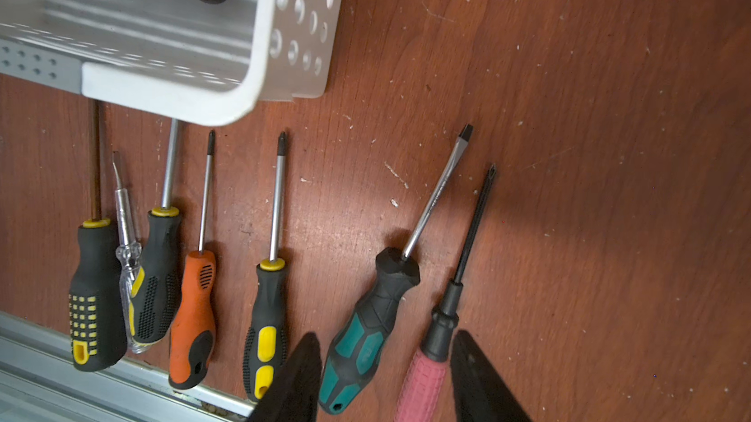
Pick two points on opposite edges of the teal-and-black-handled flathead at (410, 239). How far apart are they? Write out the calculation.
Actual size ≈ 17.1 cm
Opposite edges: (326, 412), (466, 125)
Size in pixels = √((466 − 326)² + (412 − 125)²) = 319 px
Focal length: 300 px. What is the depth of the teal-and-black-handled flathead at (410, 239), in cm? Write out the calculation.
Depth = focal length × actual size / size in pixels = 300 × 17.1 / 319 = 16.1 cm
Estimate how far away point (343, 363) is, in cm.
16.8
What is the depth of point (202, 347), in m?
0.196
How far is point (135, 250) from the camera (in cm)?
20.9
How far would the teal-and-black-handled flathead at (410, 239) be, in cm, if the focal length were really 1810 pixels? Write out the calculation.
Depth = focal length × actual size / size in pixels = 1810 × 17.1 / 319 = 97.0 cm
